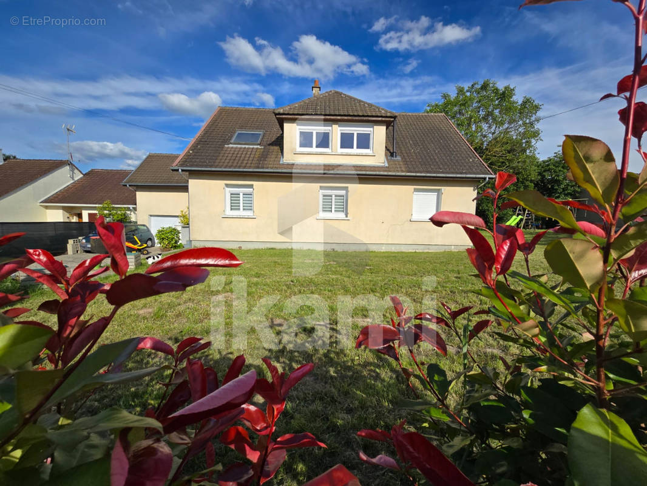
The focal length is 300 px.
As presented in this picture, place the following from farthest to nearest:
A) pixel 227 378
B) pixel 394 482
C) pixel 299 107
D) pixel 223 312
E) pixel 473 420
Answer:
pixel 299 107, pixel 223 312, pixel 394 482, pixel 473 420, pixel 227 378

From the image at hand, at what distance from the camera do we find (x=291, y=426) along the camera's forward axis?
1.83 metres

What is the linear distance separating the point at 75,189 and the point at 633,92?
919 inches

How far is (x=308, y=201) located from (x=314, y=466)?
8759 mm

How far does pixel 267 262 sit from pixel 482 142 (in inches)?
804

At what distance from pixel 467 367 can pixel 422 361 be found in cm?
169

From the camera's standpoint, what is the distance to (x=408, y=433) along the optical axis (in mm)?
329

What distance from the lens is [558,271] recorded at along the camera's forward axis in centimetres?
47

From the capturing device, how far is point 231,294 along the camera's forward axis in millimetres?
4766

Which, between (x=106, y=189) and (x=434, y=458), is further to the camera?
(x=106, y=189)

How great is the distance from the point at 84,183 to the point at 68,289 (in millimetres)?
22947

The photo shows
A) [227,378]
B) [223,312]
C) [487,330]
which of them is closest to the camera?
[227,378]

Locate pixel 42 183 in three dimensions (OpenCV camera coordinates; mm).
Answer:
(-16018, -3377, 17266)

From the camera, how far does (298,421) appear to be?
1867 mm

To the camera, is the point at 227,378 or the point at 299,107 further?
the point at 299,107

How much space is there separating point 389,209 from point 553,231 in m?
9.26

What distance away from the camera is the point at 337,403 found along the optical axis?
2082mm

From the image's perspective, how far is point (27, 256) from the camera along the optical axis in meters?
0.67

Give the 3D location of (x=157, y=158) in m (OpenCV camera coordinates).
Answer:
(-8.79, -4.45, 16.02)

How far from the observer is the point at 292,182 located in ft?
31.8

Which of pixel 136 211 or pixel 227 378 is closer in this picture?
pixel 227 378

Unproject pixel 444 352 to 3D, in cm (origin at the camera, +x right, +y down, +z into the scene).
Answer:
(40, 36, 100)

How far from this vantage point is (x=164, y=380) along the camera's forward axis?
7.68 feet
